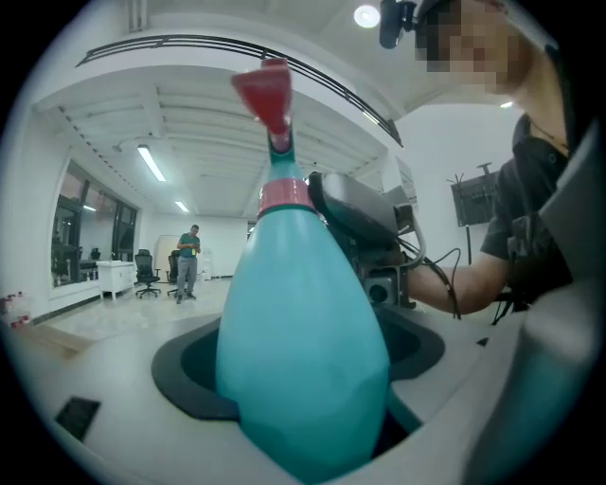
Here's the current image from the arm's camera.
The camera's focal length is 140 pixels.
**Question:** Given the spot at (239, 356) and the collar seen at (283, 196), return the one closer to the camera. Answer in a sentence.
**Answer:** Of the two, the spot at (239, 356) and the collar seen at (283, 196), the one nearest the camera is the spot at (239, 356).

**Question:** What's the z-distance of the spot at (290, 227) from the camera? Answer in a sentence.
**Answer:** The estimated depth of the spot at (290, 227) from the camera is 62 mm.

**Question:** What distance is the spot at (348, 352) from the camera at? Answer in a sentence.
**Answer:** From where the picture was taken, the spot at (348, 352) is about 38 mm away.

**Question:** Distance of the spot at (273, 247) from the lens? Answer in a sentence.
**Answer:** From the viewpoint of this photo, the spot at (273, 247) is 57 mm away.

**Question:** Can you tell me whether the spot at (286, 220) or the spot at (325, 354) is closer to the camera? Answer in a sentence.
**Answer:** Weighing the spot at (286, 220) against the spot at (325, 354) for camera distance, the nearer is the spot at (325, 354).

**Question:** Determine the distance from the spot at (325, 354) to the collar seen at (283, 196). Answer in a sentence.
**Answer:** Measured in 3D, the distance from the spot at (325, 354) to the collar seen at (283, 196) is 69 mm.

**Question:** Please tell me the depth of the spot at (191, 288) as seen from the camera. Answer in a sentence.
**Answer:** The distance between the lens and the spot at (191, 288) is 2303 mm.

